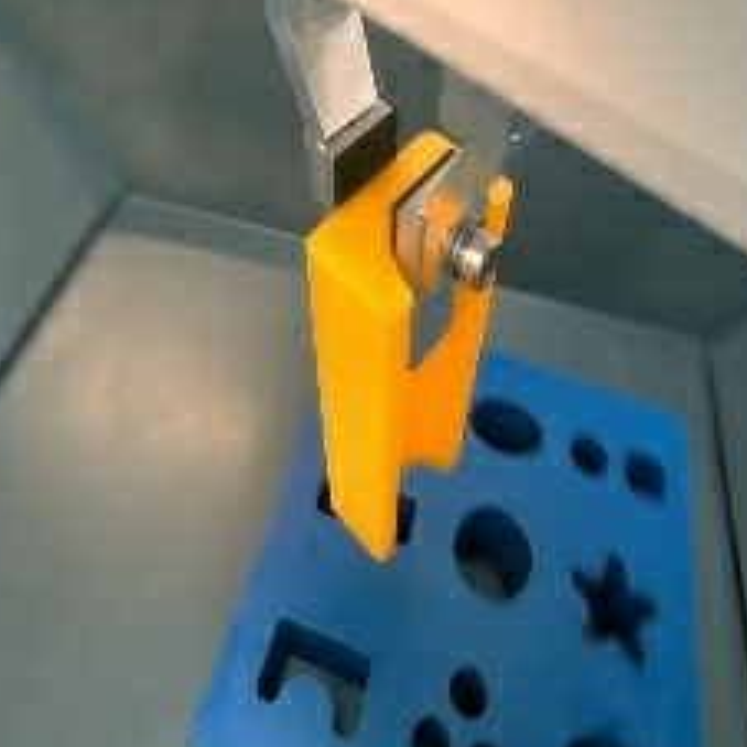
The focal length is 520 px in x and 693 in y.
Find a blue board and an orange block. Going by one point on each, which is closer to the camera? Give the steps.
Blue board: at (523, 662), depth ≈ 25.9 cm
Orange block: at (385, 418), depth ≈ 13.9 cm
Depths: 13.9 < 25.9
Closer to the camera: orange block
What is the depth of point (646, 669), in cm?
25.8
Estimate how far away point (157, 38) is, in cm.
40.3
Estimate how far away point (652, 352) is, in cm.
42.1
